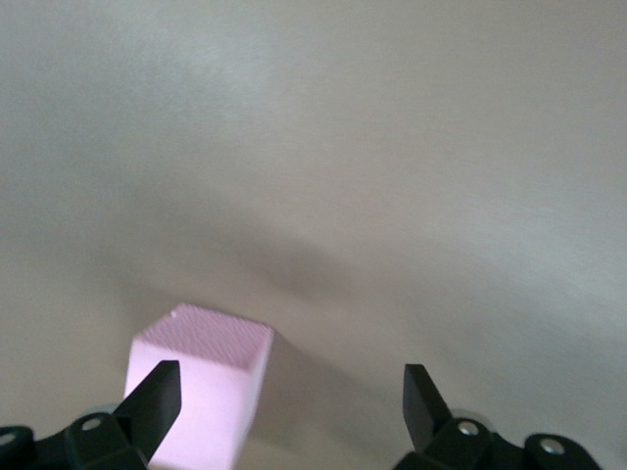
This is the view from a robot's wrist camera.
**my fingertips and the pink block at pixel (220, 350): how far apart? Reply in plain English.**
About 5.1 centimetres from the pink block at pixel (220, 350).

